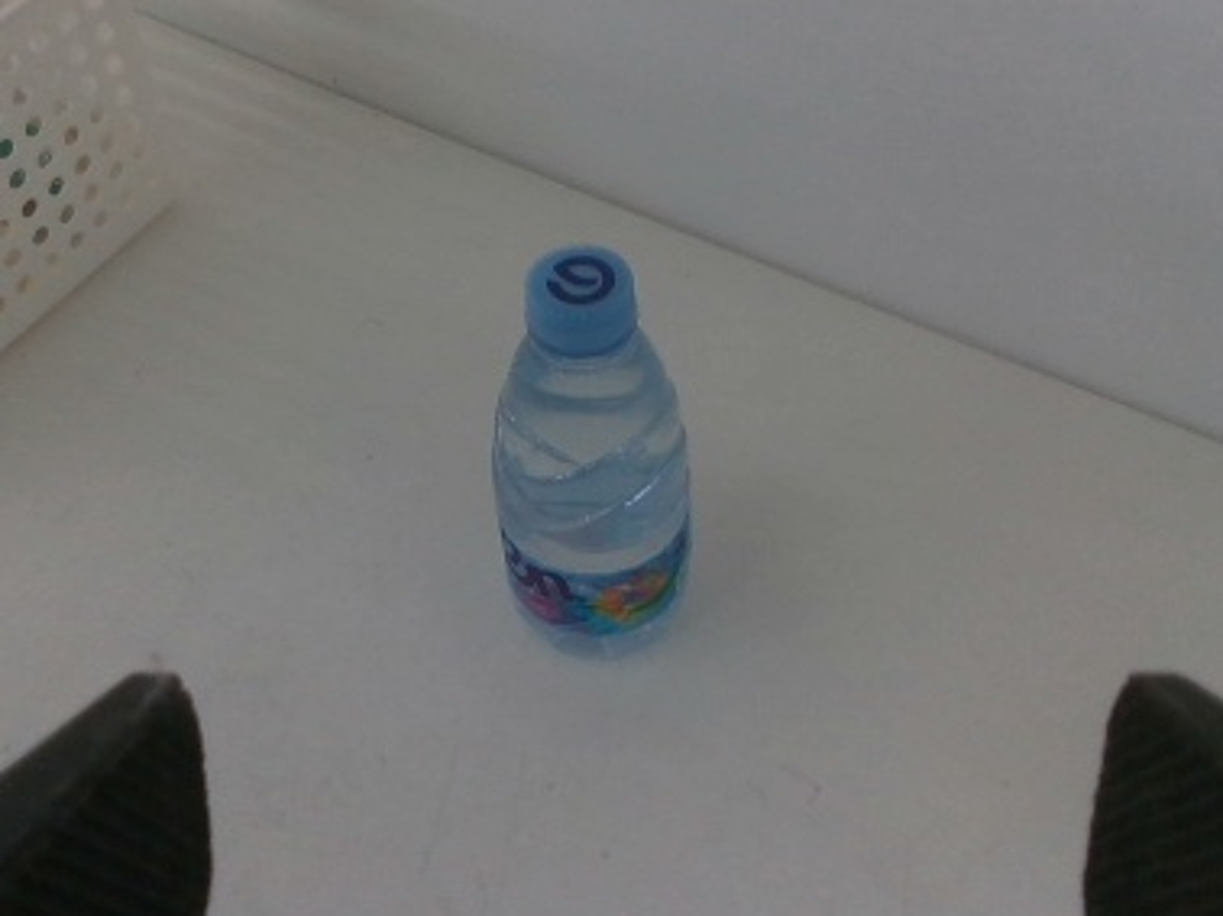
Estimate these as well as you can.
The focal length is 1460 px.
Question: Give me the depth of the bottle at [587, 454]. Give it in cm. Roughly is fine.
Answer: roughly 44 cm

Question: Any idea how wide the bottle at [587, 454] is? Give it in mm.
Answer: roughly 61 mm

